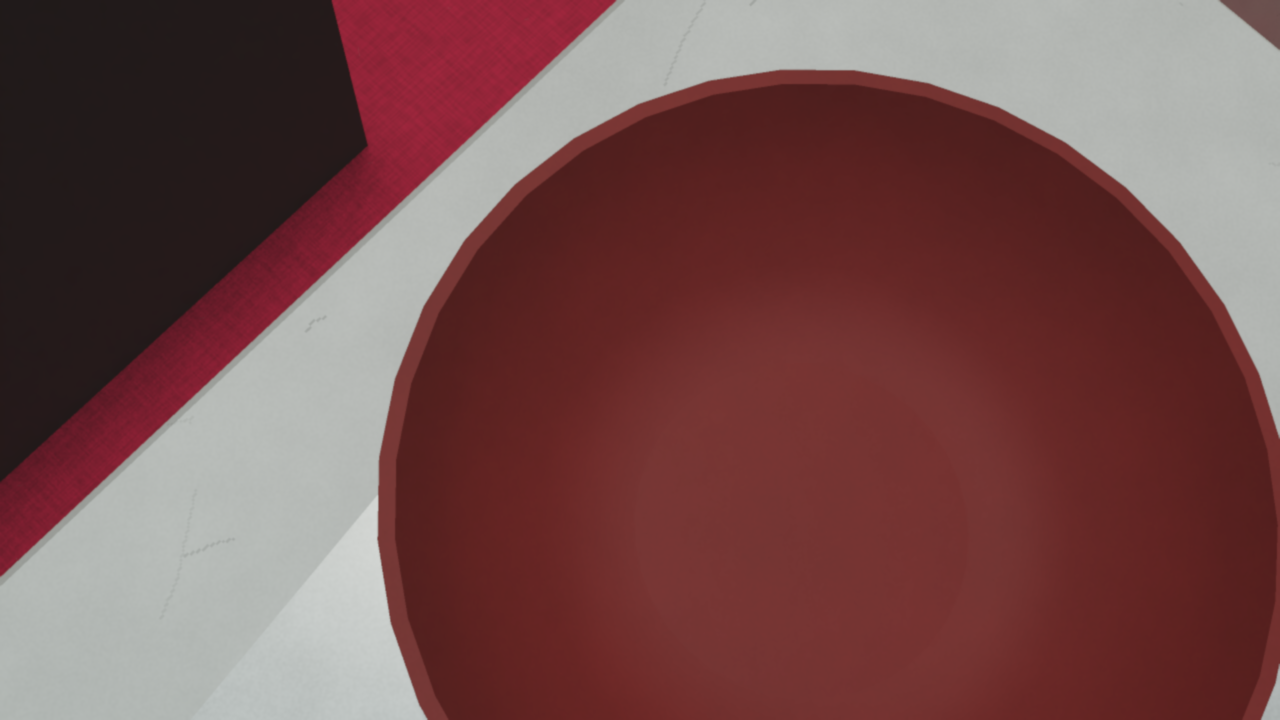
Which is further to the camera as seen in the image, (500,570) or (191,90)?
(191,90)

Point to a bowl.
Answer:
(828, 431)

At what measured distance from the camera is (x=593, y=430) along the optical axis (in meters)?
0.295

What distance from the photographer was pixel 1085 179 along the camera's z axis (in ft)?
0.911

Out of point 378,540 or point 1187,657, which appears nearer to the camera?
point 378,540

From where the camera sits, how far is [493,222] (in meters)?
0.265

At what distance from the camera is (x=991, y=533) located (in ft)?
0.979

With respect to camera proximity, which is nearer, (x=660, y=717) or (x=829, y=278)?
(x=660, y=717)

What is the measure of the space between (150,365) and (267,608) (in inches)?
32.39

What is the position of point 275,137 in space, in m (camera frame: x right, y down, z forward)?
(-0.244, -0.149, 0.977)

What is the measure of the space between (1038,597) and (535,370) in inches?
4.34

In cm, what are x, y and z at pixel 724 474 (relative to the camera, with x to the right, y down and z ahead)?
(1.7, 2.3, 29.8)

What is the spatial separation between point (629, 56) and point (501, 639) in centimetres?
13.4

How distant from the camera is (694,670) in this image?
0.941 feet

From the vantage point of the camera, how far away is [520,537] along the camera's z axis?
0.281 meters

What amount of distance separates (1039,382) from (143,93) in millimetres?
637

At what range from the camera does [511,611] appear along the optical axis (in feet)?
0.897

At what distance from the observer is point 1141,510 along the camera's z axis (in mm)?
285
